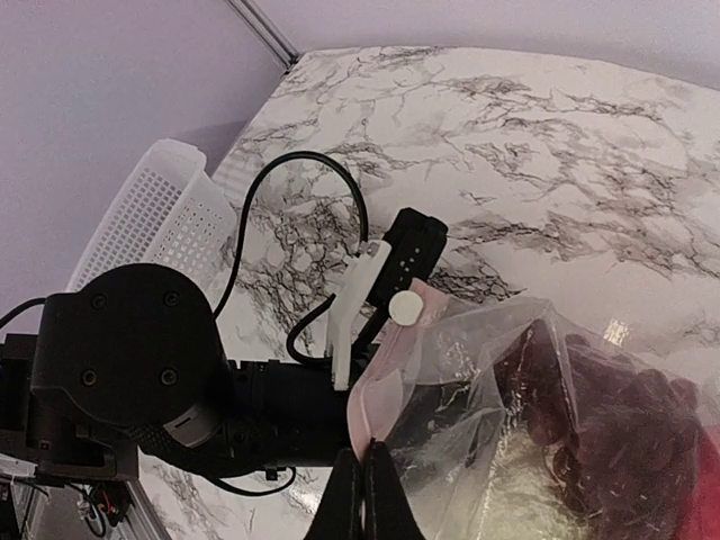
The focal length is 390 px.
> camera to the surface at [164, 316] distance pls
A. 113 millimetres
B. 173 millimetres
A.
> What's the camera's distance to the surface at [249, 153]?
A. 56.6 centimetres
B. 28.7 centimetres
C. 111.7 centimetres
A.
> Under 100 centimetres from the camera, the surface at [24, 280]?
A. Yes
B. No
A.
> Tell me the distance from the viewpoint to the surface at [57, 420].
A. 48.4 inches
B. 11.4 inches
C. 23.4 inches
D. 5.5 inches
D.
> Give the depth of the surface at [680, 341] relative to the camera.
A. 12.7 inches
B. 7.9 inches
B.
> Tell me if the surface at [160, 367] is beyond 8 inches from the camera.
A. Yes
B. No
B.
